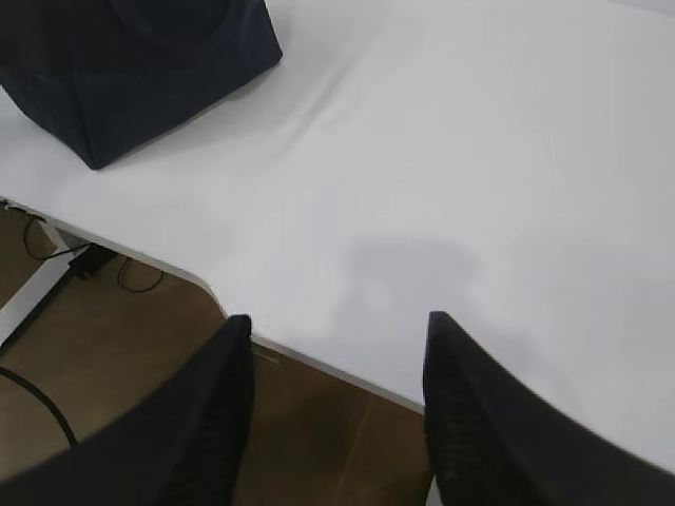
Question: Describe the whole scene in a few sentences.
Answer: A mostly bare white tabletop fills much of the view, with a dark, boxy item near its upper left corner. Below the table edge there is a brown wood-look floor with some black cables and part of a pale metal frame. Two dark gripper fingers reach in from the bottom of the picture.

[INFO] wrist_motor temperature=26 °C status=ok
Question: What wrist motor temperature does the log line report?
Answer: The log line reports a wrist motor temperature of 26 °C.

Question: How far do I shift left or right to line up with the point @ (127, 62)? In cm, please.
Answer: Left: 15.0 centimeters

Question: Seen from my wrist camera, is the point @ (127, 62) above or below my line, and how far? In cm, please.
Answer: Up: 2.8 centimeters

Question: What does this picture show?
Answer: It shows a gripper's two dark fingers over the edge of a nearly empty white table with a dark object at the upper left.

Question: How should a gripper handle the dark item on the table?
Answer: Grip it gently by an edge and lift slowly, since its contents and stiffness can't be seen.

